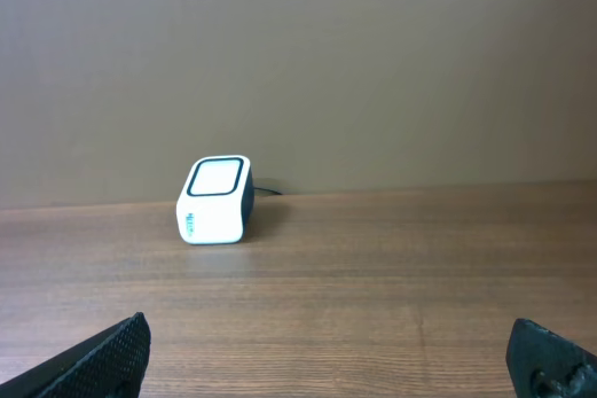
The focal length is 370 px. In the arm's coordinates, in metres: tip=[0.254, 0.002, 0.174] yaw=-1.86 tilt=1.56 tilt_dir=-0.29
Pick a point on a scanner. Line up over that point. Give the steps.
Scanner: at (214, 201)
Spot straight below the gripper: below the picture
Gap right in the picture ≈ -0.165 m
Gap up in the picture ≈ 0.375 m
Picture right, in the arm's axes = (cos(yaw), sin(yaw)) = (cos(-1.86), sin(-1.86)) = (-0.285, -0.958)
Picture up, in the arm's axes = (-sin(yaw), cos(yaw)) = (0.958, -0.285)
Move = gap right · picture right + gap up · picture up = -0.165 · (-0.285, -0.958) + 0.375 · (0.958, -0.285) = (0.406, 0.051) m
Goal = tip + move = (0.254, 0.002) + (0.406, 0.051) = (0.660, 0.053) m
Distance to move = √(0.406² + 0.051²) = 0.409 m
Lined up before moving (within 0.02 m)? 0.409 ≥ 0.02, so no
